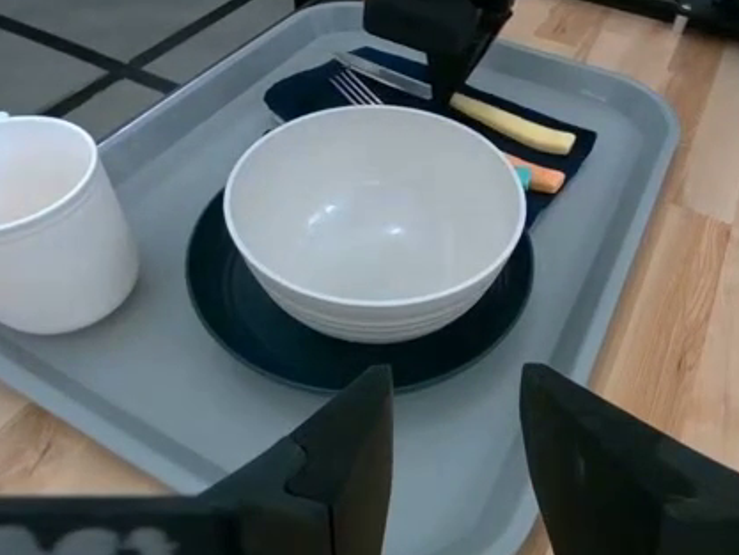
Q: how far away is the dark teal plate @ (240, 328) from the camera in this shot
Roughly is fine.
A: 0.31 meters
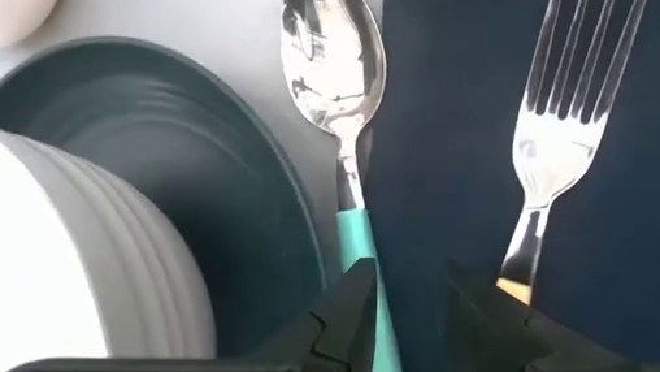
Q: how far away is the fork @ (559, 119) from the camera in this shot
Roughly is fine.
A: 0.11 meters
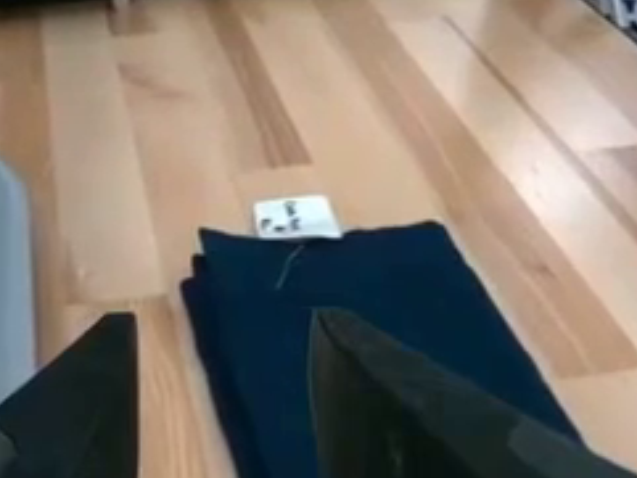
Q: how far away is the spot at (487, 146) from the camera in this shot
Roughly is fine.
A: 0.47 meters
